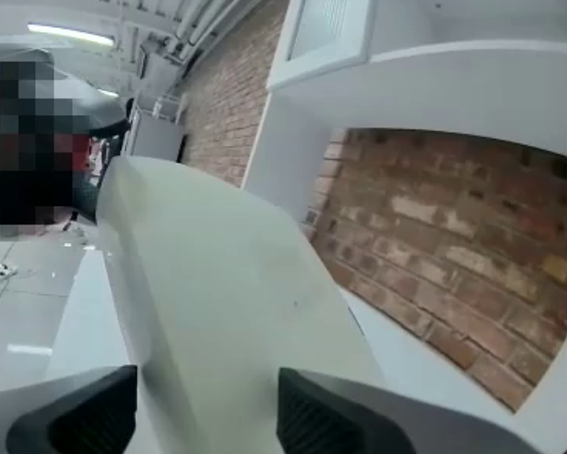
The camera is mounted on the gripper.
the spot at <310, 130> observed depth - 681 millimeters
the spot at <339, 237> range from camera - 725 millimeters
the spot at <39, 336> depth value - 709 millimeters
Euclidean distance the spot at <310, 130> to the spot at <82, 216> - 652 millimeters
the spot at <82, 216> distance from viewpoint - 134 millimeters
